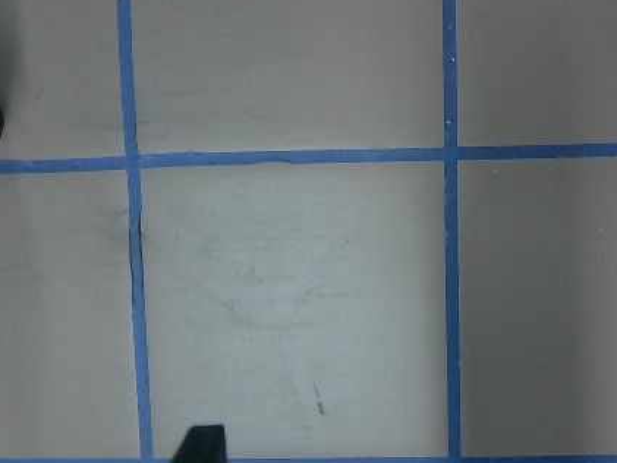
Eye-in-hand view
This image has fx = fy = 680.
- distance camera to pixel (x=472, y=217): 19.7 in.
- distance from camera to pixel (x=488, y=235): 19.7 in.
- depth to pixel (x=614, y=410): 19.9 in.
